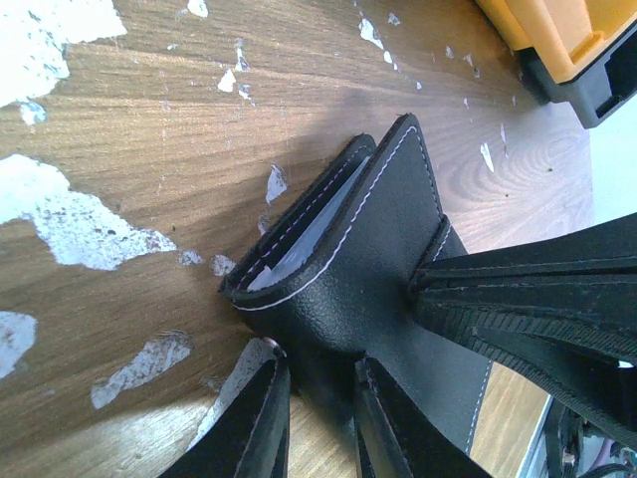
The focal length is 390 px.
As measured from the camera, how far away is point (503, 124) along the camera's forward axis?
0.24 m

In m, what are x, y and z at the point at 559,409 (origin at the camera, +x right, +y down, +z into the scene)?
(0.199, 0.137, 0.317)

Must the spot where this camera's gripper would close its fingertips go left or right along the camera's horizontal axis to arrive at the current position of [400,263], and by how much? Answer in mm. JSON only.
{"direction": "right", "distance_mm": 22}

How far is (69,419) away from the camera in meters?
0.06

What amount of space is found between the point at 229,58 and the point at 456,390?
4.88 inches

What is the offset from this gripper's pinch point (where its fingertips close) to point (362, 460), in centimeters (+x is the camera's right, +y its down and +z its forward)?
(1.0, 1.6, -0.6)

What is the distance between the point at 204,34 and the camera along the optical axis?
0.08 metres

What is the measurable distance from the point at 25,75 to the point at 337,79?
81mm

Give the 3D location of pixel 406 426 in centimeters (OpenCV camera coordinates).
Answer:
(1.4, 2.9, 6.2)

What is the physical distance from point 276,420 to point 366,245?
44 millimetres

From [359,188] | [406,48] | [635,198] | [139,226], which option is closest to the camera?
[139,226]

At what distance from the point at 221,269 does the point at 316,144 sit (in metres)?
0.05

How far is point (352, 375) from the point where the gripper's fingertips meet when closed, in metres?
0.009

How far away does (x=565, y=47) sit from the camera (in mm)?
207

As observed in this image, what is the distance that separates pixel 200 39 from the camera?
83 millimetres

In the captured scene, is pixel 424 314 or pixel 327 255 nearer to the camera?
pixel 327 255

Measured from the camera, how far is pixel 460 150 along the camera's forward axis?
18.7 centimetres

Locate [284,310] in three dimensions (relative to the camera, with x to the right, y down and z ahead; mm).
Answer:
(-7, 14, 79)

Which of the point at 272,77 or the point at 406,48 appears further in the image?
the point at 406,48

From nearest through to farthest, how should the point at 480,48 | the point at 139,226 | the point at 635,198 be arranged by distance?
the point at 139,226
the point at 480,48
the point at 635,198

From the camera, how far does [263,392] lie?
7.6cm

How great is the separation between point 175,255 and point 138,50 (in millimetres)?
40

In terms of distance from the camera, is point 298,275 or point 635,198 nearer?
point 298,275

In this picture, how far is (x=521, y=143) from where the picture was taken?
0.27 meters

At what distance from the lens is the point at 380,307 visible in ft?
0.33

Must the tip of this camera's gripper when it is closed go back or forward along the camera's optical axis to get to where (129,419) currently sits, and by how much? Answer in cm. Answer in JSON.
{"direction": "back", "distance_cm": 2.3}

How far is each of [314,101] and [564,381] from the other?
4.00 inches
